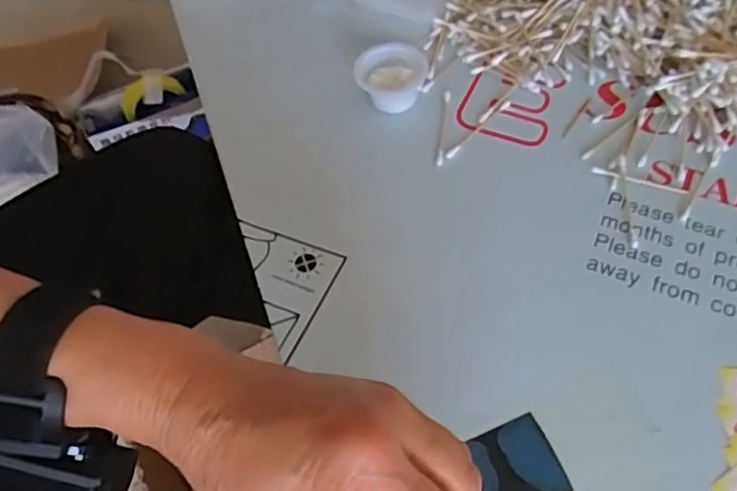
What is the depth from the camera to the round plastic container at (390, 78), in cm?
47.6
